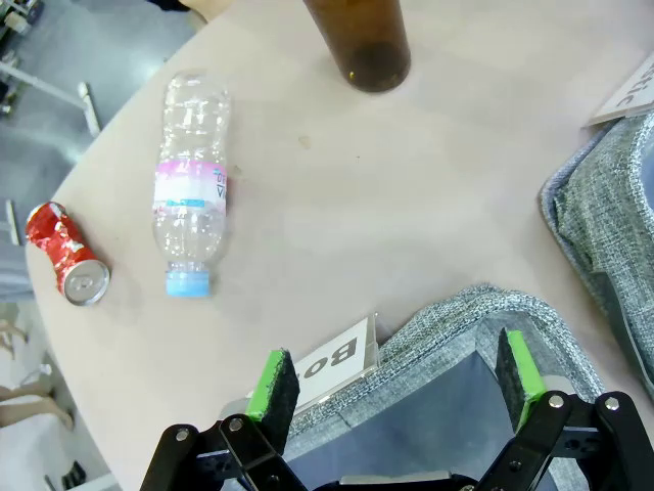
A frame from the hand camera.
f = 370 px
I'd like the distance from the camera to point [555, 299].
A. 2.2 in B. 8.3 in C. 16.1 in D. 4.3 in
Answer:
B
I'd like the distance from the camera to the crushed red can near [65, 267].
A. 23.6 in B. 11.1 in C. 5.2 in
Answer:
B
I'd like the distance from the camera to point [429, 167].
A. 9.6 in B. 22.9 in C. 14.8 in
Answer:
A
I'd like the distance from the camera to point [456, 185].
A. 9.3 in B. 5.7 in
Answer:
A
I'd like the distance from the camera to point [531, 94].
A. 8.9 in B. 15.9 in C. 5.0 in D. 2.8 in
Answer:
A
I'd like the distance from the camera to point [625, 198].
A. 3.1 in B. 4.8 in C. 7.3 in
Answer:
B
